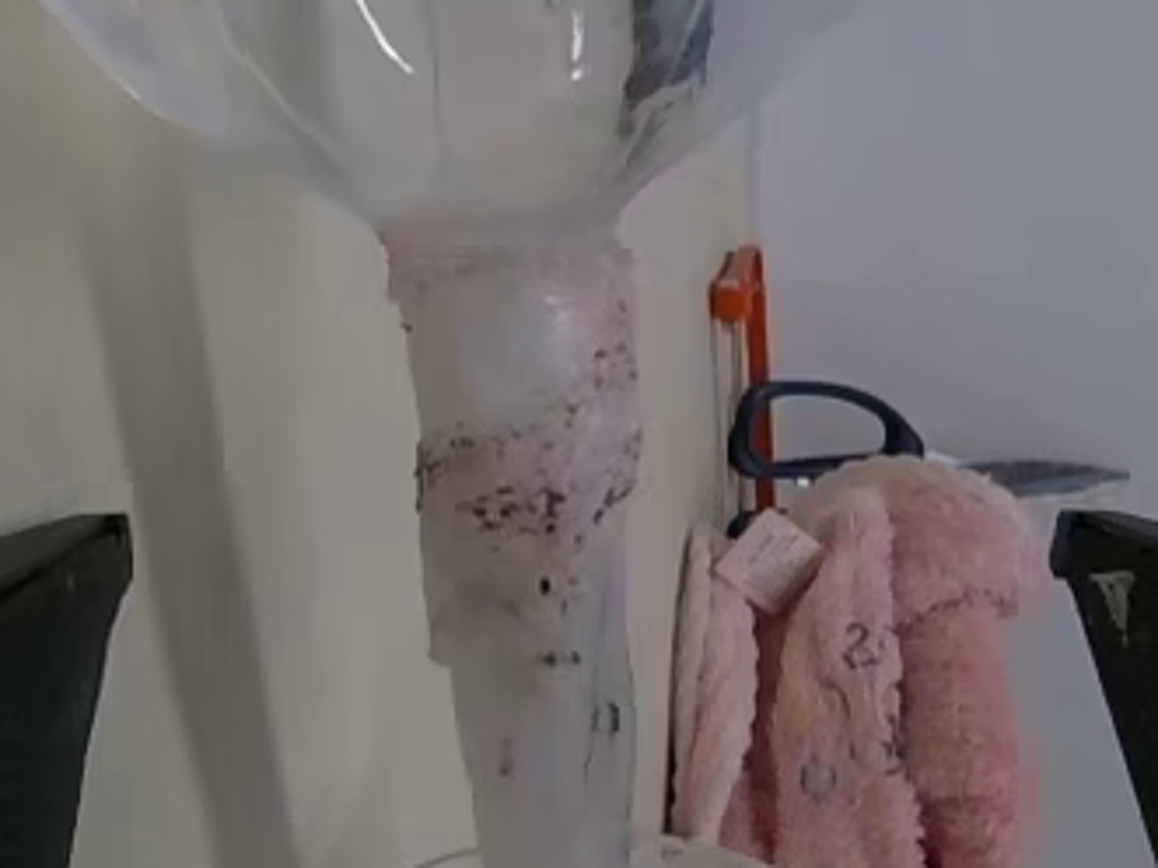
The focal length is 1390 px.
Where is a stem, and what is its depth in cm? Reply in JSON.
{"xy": [519, 330], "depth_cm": 9.1}
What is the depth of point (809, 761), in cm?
35.5
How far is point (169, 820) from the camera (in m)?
0.126
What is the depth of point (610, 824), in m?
0.109
